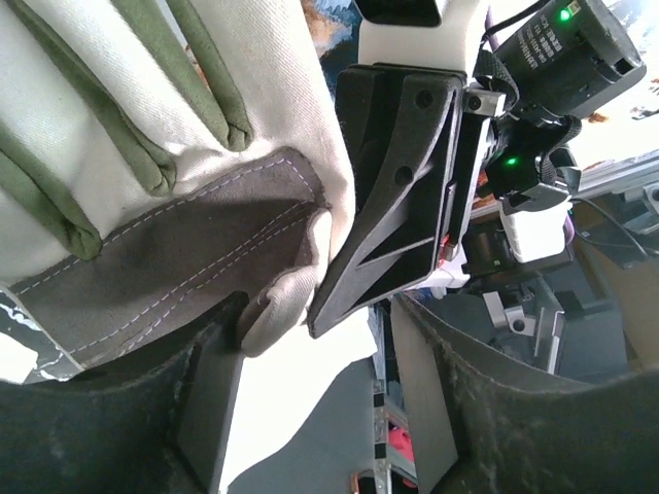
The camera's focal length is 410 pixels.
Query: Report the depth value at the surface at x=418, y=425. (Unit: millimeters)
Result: 110 mm
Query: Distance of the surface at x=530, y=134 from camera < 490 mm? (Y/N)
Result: Y
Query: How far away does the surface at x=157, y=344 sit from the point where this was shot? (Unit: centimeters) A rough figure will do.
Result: 9 cm
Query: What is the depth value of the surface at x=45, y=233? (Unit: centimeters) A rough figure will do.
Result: 13 cm
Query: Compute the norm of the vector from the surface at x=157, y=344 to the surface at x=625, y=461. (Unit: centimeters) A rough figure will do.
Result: 9 cm
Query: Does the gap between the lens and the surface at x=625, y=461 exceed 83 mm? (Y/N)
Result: N
